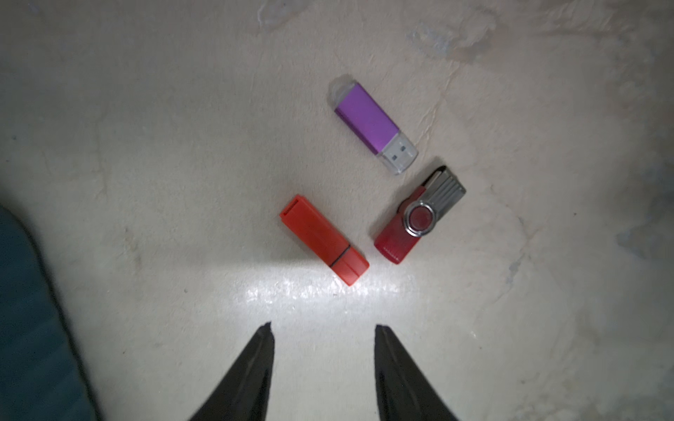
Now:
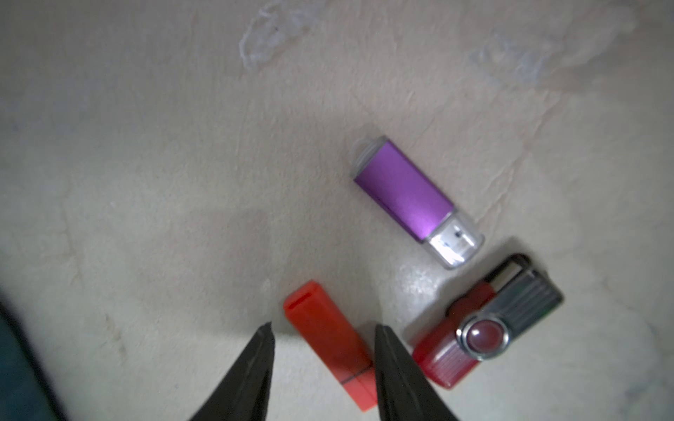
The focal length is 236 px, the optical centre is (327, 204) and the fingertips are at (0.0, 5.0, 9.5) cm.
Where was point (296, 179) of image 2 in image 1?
[294, 112]
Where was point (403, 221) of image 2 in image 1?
[366, 140]
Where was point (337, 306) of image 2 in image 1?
[321, 211]
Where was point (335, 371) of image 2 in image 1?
[323, 257]
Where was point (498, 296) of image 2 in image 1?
[427, 190]
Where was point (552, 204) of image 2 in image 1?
[459, 134]
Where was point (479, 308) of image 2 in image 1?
[416, 199]
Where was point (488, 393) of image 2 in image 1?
[425, 274]
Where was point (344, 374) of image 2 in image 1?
[330, 258]
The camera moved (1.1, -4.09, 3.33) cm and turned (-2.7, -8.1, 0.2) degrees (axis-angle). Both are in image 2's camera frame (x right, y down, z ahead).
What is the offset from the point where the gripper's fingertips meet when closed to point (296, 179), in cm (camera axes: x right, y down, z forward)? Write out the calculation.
In image 1: (294, 112)
Lens distortion: small
Without the rotation = (294, 112) rotated by (2.7, 8.1, -0.2) degrees = (327, 100)
Shift in y = 100 - 179 = -79 px
Pixels from centre = 100 - 204 = -104 px
Depth = (focal length * move down - pixels from centre * move ahead) / shift = (236 * (-4.09) - (-104) * 3.33) / (-79) = (-965.24 - (-346.32)) / (-79) = -618.92 / (-79) = 7.8 cm
Right of the camera = (x - centre x) * depth / focal length = (296 - 327) * 7.8 / 236 = -1.0 cm
Down from the camera = (y - centre y) * depth / focal length = (179 - 204) * 7.8 / 236 = -0.8 cm
Offset = (right, down, depth) - fingertips = (-1.0, -0.8, 7.8) - (0.0, 5.0, 9.5) = (-1.0, -5.8, -1.7) cm
Would closing now pinch that exact spot? no
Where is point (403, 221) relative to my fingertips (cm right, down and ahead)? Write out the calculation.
In image 1: (366, 140)
Lens distortion: small
Without the rotation = (366, 140) rotated by (2.7, 8.1, -0.2) degrees = (402, 125)
Shift in y = 125 - 221 = -96 px
Pixels from centre = 125 - 204 = -79 px
Depth = (focal length * move down - pixels from centre * move ahead) / shift = (236 * (-4.09) - (-79) * 3.33) / (-96) = (-965.24 - (-263.07)) / (-96) = -702.17 / (-96) = 7.3 cm
Right of the camera = (x - centre x) * depth / focal length = (403 - 327) * 7.3 / 236 = 2.4 cm
Down from the camera = (y - centre y) * depth / focal length = (221 - 204) * 7.3 / 236 = 0.5 cm
Offset = (right, down, depth) - fingertips = (2.4, 0.5, 7.3) - (0.0, 5.0, 9.5) = (2.4, -4.5, -2.2) cm
Would closing now pinch that exact spot? no
